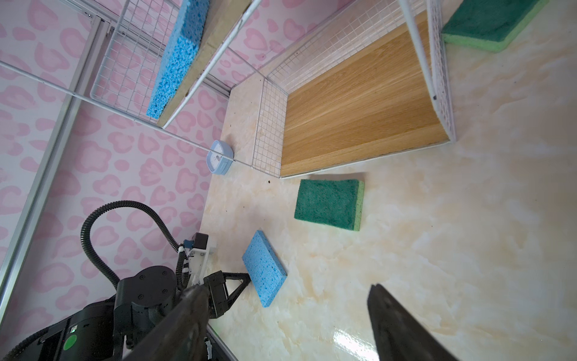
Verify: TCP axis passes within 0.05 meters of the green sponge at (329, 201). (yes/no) no
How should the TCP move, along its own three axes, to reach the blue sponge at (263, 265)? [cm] In the end effector's own frame, reaching the blue sponge at (263, 265) takes a move of 4.9 centimeters to the left, 23.3 centimeters down and 23.0 centimeters forward.
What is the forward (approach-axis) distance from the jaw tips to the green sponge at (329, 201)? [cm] That'd be 21.1 centimeters.
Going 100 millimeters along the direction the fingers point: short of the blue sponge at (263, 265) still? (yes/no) yes
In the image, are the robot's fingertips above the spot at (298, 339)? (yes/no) Yes.
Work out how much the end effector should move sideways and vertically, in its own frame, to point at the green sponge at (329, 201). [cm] Shift 6.6 centimeters to the right and 8.1 centimeters down.
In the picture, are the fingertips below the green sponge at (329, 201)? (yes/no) Yes.
